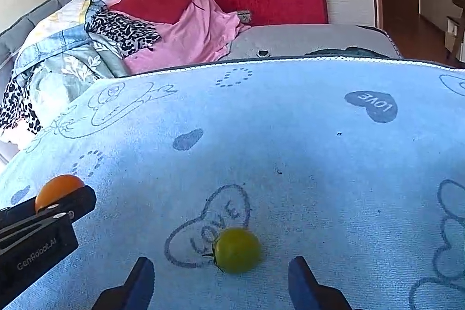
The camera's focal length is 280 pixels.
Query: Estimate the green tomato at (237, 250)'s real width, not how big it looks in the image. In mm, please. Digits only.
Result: 31
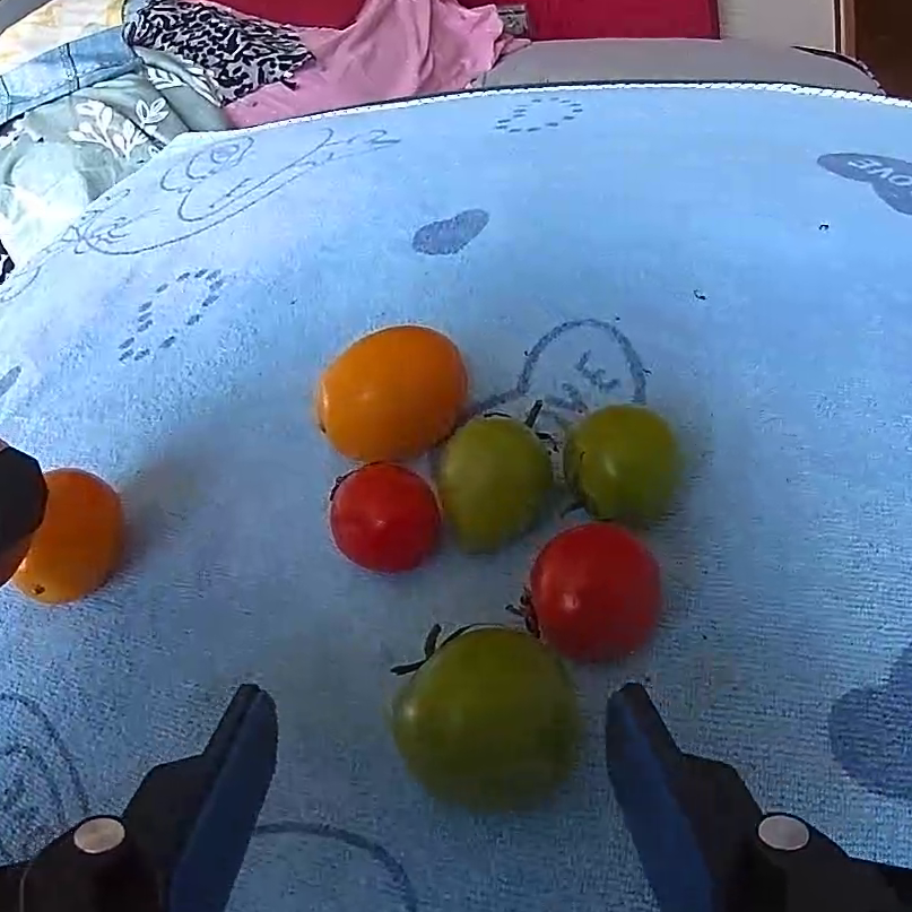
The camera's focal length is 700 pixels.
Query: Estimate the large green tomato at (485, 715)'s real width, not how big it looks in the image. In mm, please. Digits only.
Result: 35
